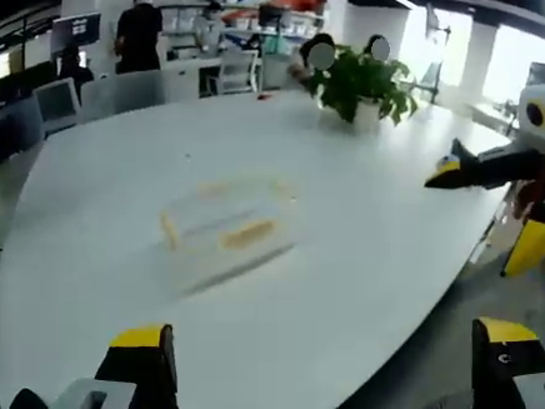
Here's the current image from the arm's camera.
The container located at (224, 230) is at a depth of 0.315 m.
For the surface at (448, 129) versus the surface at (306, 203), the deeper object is the surface at (448, 129).
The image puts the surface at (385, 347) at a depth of 0.254 m.
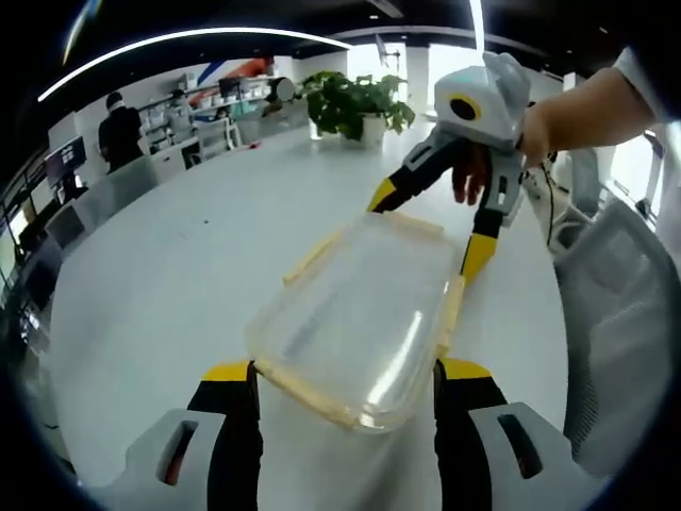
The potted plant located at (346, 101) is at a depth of 0.560 m.
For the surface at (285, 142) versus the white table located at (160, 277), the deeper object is the surface at (285, 142).
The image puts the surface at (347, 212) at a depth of 0.366 m.
